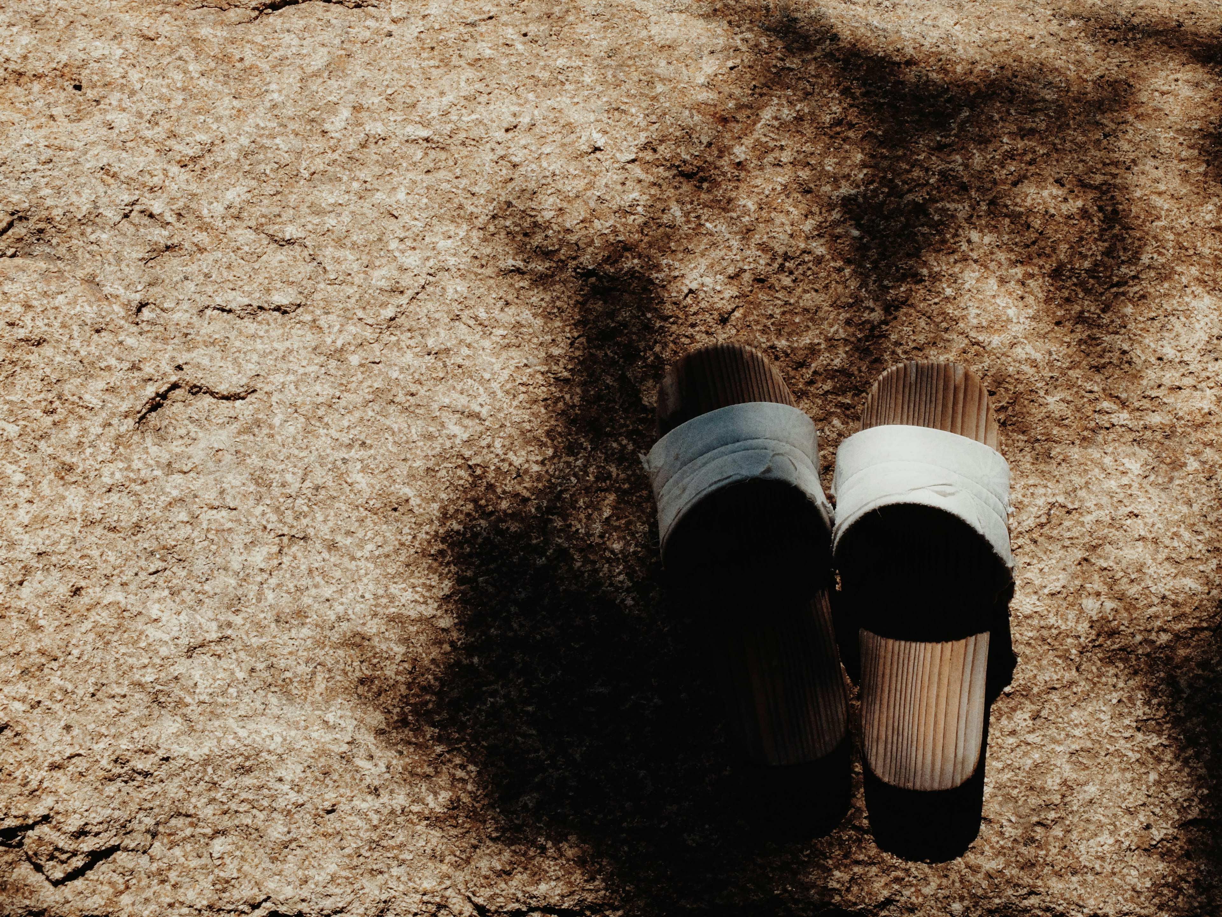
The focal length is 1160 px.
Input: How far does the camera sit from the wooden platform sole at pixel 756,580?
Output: 67.6 centimetres
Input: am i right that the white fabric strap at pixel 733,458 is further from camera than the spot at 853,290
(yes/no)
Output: no
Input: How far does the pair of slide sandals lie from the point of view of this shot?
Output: 66.2 centimetres
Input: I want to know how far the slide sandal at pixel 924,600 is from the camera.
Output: 65.9 centimetres
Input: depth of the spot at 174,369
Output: 73.8 centimetres
